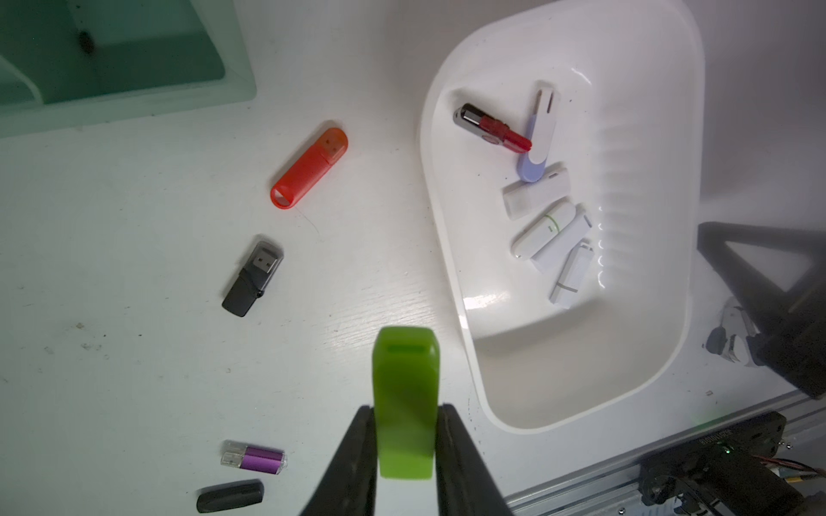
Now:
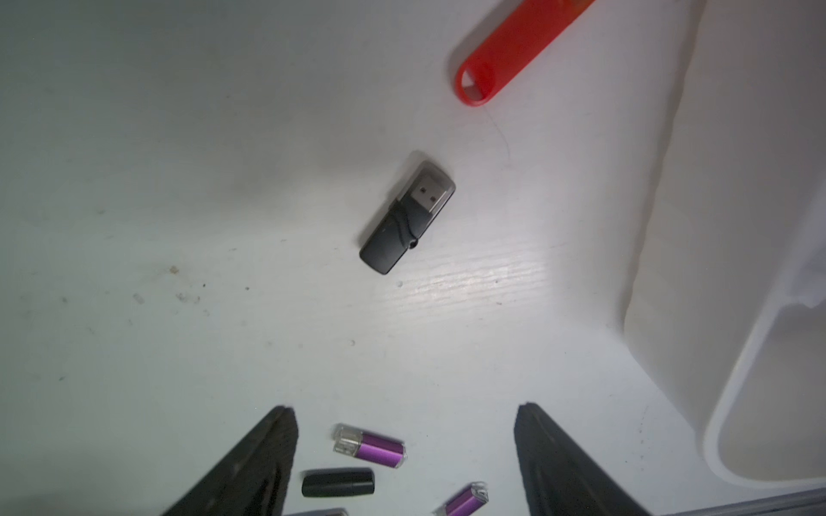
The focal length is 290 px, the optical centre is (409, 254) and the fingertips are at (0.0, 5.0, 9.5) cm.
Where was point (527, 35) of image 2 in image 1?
[307, 171]
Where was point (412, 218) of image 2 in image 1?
[254, 278]
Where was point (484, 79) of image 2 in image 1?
[286, 195]
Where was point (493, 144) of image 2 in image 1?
[306, 228]
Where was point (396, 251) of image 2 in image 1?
[248, 300]
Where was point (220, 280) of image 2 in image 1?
[118, 331]
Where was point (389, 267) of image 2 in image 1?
[245, 311]
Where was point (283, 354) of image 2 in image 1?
[172, 385]
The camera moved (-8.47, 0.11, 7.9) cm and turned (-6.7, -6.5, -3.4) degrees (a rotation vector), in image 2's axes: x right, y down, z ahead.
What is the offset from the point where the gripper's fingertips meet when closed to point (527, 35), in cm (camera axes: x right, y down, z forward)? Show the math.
Same point in image 1: (307, 171)
Lens distortion: small
Without the rotation = (307, 171) rotated by (6.7, 6.5, 3.4) degrees = (345, 131)
Parallax in x = 345 − 527 = -182 px
Pixels from centre = 345 − 409 = -64 px
Depth = (focal length × move right − pixels from centre × move ahead) / parallax = (290 × (-8.47) − (-64) × 7.9) / (-182) = (-2456.3 − (-505.6)) / (-182) = -1950.7 / (-182) = 10.7 cm
Right of the camera ≈ 4.4 cm
Down from the camera ≈ -7.6 cm
Offset = (right, down, depth) − fingertips = (4.4, -7.6, 10.7) − (0.0, 5.0, 9.5) = (4.4, -12.6, 1.2) cm
If I closed now, would that point be between the fingertips? no
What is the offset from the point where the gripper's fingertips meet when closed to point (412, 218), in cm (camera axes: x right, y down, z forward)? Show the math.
Same point in image 1: (254, 278)
Lens distortion: small
Without the rotation = (254, 278) rotated by (6.7, 6.5, 3.4) degrees = (294, 236)
Parallax in x = 294 − 412 = -118 px
Pixels from centre = 294 − 409 = -115 px
Depth = (focal length × move right − pixels from centre × move ahead) / parallax = (290 × (-8.47) − (-115) × 7.9) / (-118) = (-2456.3 − (-908.5)) / (-118) = -1547.8 / (-118) = 13.1 cm
Right of the camera = (x − centre x) × depth / focal length = (412 − 409) × 13.1 / 290 = 0.1 cm
Down from the camera = (y − centre y) × depth / focal length = (218 − 254) × 13.1 / 290 = -1.6 cm
Offset = (right, down, depth) − fingertips = (0.1, -1.6, 13.1) − (0.0, 5.0, 9.5) = (0.1, -6.6, 3.6) cm
If I closed now, would that point be between the fingertips? no
